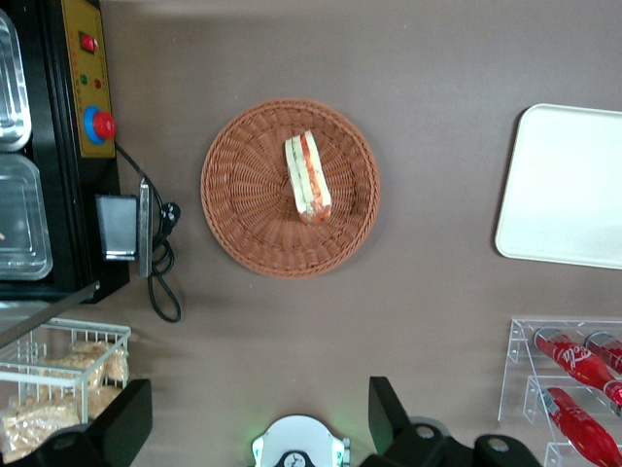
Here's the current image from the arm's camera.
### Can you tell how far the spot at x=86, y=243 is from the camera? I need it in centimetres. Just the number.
57.7

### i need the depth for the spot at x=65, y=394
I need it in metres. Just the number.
0.619

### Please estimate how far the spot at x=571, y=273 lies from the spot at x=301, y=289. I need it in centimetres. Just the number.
49.7

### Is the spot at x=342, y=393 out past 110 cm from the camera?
no

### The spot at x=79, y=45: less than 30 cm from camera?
no

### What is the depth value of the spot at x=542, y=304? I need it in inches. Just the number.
27.5

